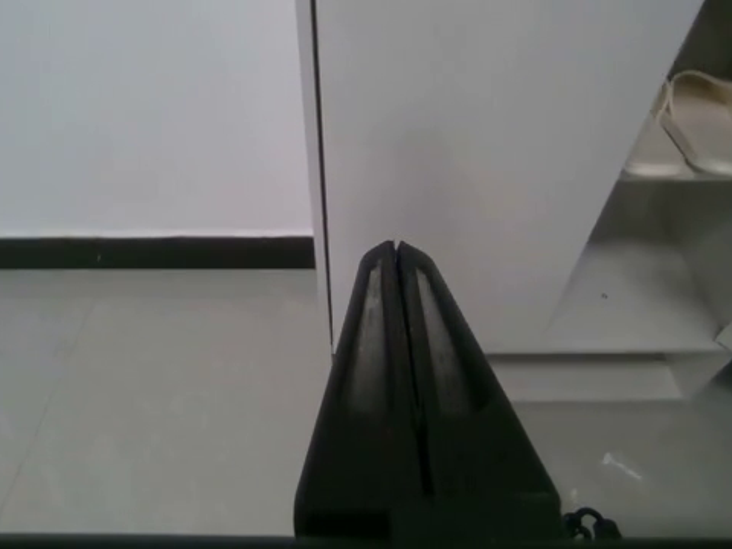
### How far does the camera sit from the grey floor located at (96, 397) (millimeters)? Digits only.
553

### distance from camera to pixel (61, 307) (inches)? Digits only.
24.5

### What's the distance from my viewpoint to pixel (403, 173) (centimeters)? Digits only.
31.7

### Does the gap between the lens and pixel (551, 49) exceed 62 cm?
Nope

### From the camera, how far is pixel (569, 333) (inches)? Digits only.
19.5

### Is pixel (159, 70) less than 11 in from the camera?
Nope

